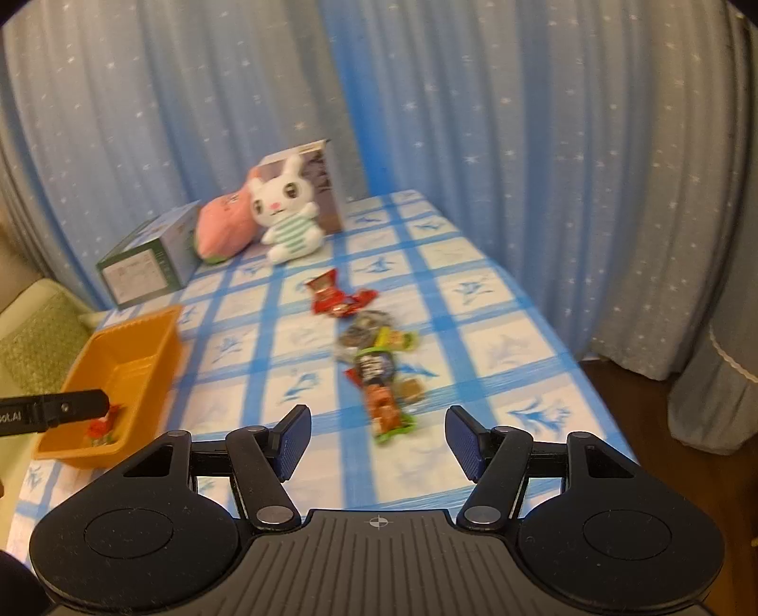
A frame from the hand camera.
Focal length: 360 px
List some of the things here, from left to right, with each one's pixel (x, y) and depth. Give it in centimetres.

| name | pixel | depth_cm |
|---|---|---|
| red candy packet | [98, 429] | 36.6 |
| orange plastic bin | [134, 362] | 50.4 |
| green white cardboard box | [159, 258] | 62.6 |
| pink plush toy | [226, 225] | 67.7 |
| white bunny plush toy | [284, 204] | 59.4 |
| brown cardboard box | [319, 167] | 63.1 |
| red candy packet | [328, 299] | 49.5 |
| snack packet | [375, 367] | 37.5 |
| blue star curtain | [527, 123] | 66.9 |

